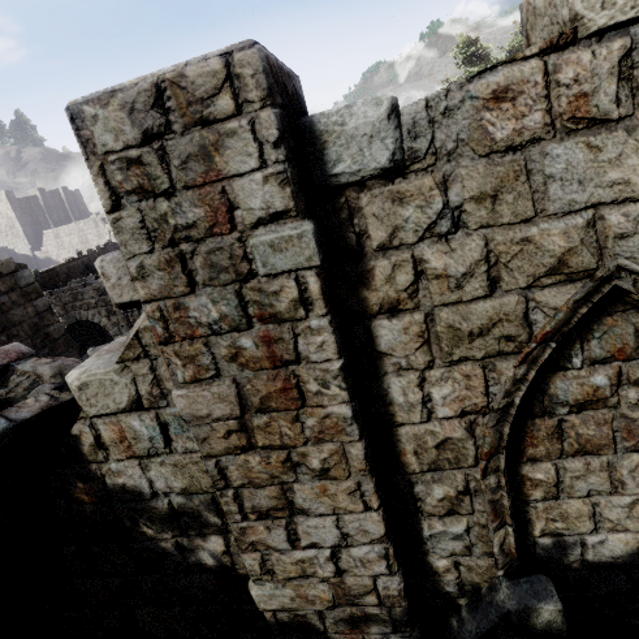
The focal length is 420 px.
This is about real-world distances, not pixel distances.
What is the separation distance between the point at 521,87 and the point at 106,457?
14.6 ft

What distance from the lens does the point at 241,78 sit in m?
2.26

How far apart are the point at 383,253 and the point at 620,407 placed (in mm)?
2307

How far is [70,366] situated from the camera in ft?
15.7

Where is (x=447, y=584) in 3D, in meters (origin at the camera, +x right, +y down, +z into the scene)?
(1.15, 2.39, 4.01)

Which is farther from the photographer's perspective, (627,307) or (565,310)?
(627,307)

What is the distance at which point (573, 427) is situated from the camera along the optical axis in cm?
354

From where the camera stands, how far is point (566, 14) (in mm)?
2282

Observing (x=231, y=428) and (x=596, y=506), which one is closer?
(x=231, y=428)

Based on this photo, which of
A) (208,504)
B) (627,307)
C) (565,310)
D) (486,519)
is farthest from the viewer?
(208,504)

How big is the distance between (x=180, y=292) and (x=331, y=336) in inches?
42.4

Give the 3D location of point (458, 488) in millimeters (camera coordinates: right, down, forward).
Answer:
(1143, 1382, 3588)

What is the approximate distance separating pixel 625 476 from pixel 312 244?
10.9 feet

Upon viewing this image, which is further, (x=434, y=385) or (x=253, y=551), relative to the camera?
(x=253, y=551)

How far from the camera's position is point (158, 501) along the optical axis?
4088mm

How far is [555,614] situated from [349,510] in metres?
1.81

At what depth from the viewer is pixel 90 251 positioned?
24125mm

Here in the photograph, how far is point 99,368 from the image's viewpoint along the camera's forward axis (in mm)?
3567

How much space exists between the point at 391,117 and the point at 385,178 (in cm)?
37

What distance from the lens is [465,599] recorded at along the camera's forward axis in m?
4.05

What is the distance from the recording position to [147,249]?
8.97 feet

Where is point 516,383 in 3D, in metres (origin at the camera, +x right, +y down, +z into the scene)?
(1.45, 0.46, 3.17)

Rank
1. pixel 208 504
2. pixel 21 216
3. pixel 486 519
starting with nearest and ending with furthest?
pixel 486 519 < pixel 208 504 < pixel 21 216
